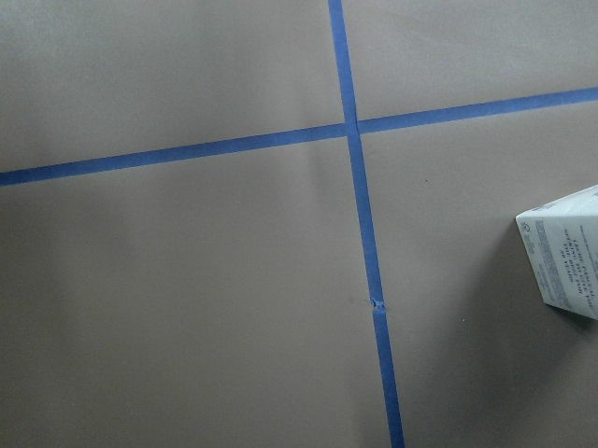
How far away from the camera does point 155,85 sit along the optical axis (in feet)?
1.044

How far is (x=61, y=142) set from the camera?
31.8cm

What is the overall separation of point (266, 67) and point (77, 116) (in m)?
0.143

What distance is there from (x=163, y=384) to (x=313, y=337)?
116 mm

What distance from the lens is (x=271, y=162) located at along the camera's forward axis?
32.0cm

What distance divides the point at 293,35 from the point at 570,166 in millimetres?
227

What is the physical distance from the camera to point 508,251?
32.4cm

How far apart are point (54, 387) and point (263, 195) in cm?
21.1

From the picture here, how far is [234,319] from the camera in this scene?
322mm

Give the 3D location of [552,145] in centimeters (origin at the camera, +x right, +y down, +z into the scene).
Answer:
(18.8, -6.1, 32.2)

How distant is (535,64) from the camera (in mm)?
321

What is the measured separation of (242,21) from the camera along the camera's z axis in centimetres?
31.8

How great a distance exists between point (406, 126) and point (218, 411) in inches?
9.98

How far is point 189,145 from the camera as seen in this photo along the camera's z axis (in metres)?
0.319

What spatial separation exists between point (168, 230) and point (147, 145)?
2.53 inches

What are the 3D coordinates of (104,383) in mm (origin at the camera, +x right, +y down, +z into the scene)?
(-145, 116, 322)

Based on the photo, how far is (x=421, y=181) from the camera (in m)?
0.322

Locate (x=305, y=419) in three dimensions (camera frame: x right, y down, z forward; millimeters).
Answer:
(4, 144, 324)
